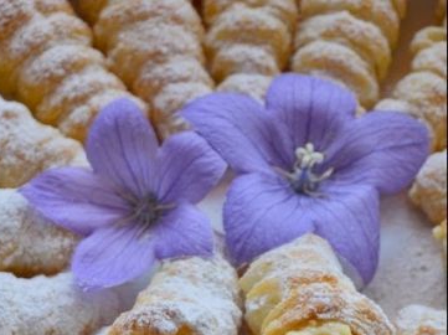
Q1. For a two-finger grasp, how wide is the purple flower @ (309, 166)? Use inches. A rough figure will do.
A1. 3 in

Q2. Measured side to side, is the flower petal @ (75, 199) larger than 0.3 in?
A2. yes

